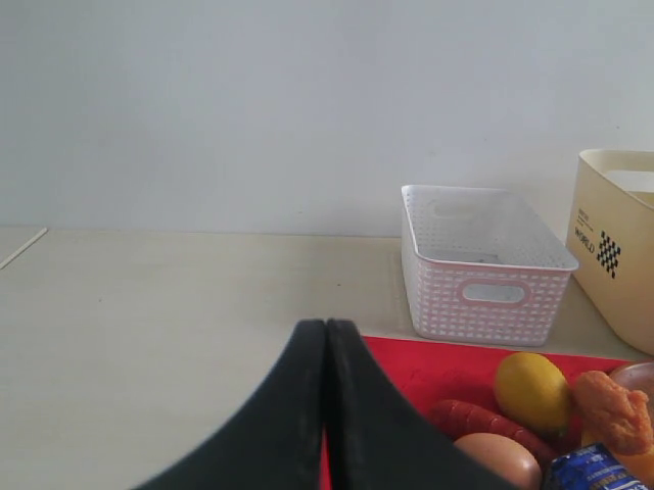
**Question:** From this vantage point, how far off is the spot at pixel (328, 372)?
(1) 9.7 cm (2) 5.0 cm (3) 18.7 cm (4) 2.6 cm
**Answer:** 1

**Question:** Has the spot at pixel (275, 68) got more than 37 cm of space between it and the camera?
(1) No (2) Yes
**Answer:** 2

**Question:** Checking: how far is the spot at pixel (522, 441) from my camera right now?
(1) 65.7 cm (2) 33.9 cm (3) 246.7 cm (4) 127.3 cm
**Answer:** 2

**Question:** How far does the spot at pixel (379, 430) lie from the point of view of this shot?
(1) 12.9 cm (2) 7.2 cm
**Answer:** 2

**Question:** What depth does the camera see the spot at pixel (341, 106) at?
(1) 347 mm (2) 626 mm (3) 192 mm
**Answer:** 2

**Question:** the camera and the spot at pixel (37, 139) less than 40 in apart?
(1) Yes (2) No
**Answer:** 1

